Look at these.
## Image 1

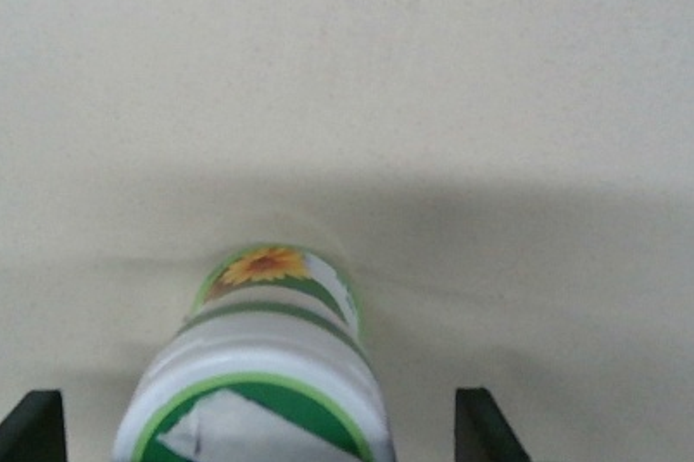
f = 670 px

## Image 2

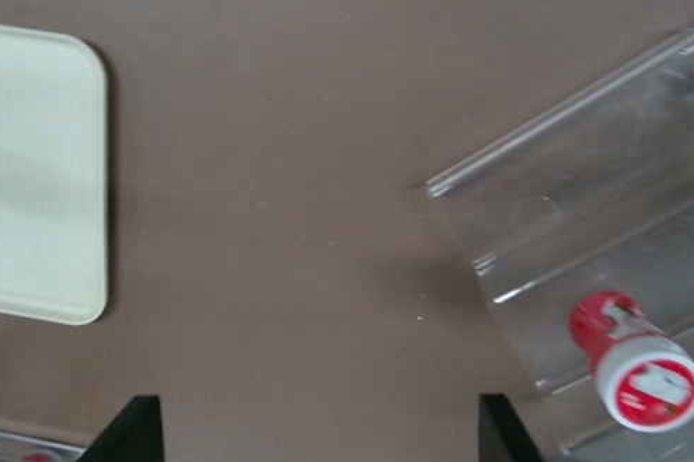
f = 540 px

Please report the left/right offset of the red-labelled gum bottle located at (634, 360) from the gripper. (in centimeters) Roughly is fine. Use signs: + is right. 16
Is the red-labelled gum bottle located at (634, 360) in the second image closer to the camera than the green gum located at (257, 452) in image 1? no
